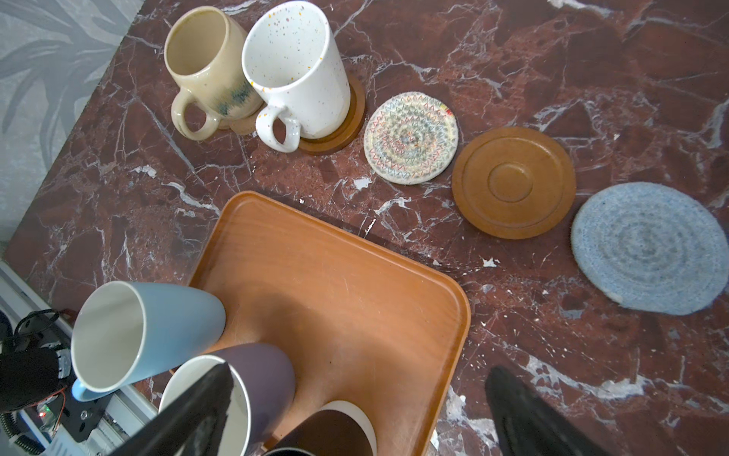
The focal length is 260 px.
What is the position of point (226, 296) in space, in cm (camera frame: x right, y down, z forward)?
(-15.6, 7.7, 31.5)

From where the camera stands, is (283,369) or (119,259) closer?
(283,369)

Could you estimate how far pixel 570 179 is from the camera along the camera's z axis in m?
0.240

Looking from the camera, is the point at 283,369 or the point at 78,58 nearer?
the point at 283,369

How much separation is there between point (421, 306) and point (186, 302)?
23.4 centimetres

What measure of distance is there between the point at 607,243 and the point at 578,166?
0.241 feet

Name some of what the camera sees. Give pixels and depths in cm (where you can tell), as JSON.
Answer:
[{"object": "white speckled mug", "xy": [295, 67], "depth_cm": 30.5}, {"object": "grey-blue round coaster", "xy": [646, 249], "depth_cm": 22.0}, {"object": "tan lobed coaster", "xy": [242, 124], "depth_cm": 35.6}, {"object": "round brown wooden coaster", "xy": [346, 126], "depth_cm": 31.1}, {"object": "cream woven rope coaster", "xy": [410, 138]}, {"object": "cream-yellow ribbed mug", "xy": [205, 59]}]

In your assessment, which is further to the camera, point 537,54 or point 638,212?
point 537,54

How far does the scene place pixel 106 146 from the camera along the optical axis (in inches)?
16.97

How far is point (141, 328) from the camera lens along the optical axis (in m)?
0.271

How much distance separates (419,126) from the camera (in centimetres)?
29.3

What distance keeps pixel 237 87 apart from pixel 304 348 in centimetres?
28.3

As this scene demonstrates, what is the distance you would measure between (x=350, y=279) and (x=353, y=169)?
4.81 inches

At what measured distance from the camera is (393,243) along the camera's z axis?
28.1 cm

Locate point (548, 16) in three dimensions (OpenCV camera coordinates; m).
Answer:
(0.217, -0.223, 0.288)

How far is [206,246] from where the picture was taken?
0.323 meters

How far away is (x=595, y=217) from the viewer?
0.765 ft

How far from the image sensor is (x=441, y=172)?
0.283 meters
